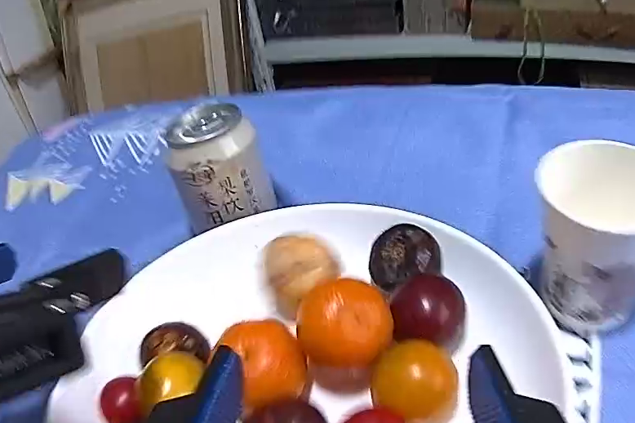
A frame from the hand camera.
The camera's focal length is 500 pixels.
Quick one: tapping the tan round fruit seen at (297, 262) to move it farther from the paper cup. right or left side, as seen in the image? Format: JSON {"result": "right"}
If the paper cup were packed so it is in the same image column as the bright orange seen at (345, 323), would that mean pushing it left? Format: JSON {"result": "yes"}
